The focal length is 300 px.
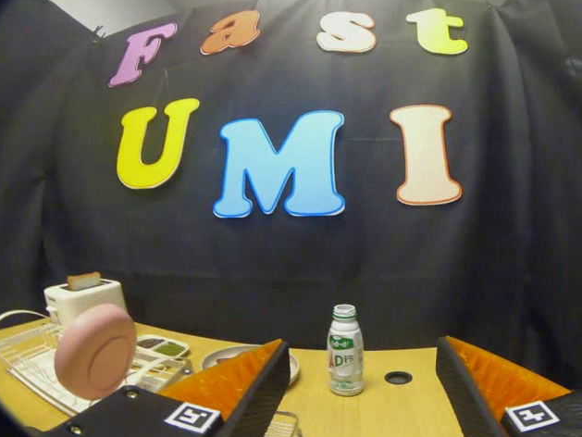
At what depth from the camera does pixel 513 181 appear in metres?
0.60

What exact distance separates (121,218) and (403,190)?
81.7 centimetres

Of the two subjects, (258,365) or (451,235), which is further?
(451,235)

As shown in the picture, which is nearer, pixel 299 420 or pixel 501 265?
pixel 299 420

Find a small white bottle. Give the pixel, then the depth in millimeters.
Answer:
[346, 349], 427 millimeters

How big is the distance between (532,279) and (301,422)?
2.128 feet

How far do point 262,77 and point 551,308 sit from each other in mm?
1028

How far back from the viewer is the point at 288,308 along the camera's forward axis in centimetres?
71.3

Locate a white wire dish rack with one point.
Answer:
(29,354)

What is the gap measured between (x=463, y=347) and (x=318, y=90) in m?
0.78

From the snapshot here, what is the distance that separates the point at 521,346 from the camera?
21.83 inches

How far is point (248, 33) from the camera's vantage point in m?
0.82

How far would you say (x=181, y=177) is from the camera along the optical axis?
805mm

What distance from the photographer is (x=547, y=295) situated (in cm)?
49.5

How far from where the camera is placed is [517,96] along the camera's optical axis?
59.2 cm

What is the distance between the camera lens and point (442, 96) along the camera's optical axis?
0.66 meters

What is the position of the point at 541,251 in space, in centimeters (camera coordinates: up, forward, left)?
(-9.1, 53.5, -58.5)

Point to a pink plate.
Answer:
(93, 352)

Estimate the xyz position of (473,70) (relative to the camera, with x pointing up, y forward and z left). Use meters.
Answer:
(0.495, 0.648, -0.481)

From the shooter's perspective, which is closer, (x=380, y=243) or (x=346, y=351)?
(x=346, y=351)

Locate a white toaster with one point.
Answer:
(83, 300)
